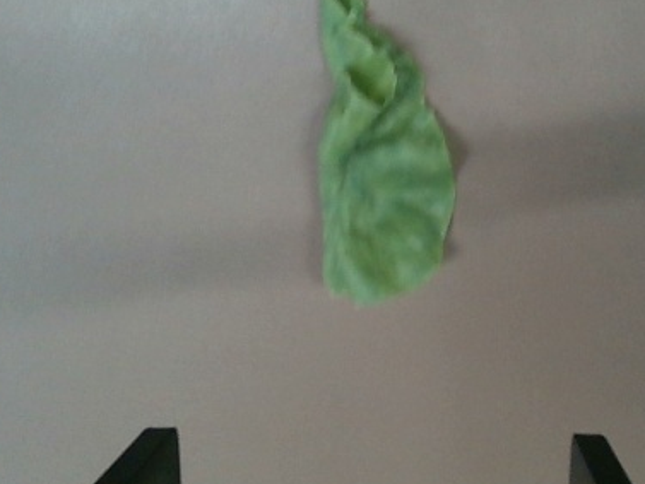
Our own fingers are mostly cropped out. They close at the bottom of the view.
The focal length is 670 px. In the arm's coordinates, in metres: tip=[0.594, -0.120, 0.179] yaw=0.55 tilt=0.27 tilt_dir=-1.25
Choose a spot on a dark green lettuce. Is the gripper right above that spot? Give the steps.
Dark green lettuce: pixel (378, 178)
Spot straight below the gripper: (417, 223)
Offset right in the picture ≈ -0.018 m
Offset up in the picture ≈ 0.023 m
Picture right, in the arm's axes = (cos(yaw), sin(yaw)) = (cos(0.55), sin(0.55)) = (0.853, 0.523)
Picture up, in the arm's axes = (-sin(yaw), cos(yaw)) = (-0.523, 0.853)
Move = offset right × picture right + offset up × picture up = -0.018 × (0.853, 0.523) + 0.023 × (-0.523, 0.853) = (-0.027, 0.010) m
Target = tip + move = (0.594, -0.120) + (-0.027, 0.010) = (0.567, -0.110) m
Length of the move = √((-0.027)² + 0.010²) = 0.029 m
Lined up (within 0.02 m)? 0.029 ≥ 0.02, so no
